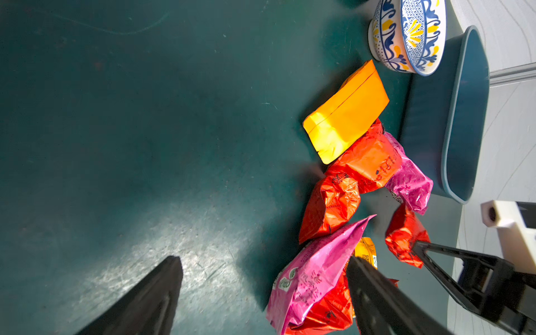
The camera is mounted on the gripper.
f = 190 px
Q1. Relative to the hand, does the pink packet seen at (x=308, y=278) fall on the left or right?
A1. Pretty sure it's right.

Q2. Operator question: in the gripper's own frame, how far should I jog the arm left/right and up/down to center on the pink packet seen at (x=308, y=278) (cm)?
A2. It's 3.5 cm right and 6.3 cm down in the gripper's frame.

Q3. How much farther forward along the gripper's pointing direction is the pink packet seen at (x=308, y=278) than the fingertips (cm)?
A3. 3.7 cm from the fingertips.

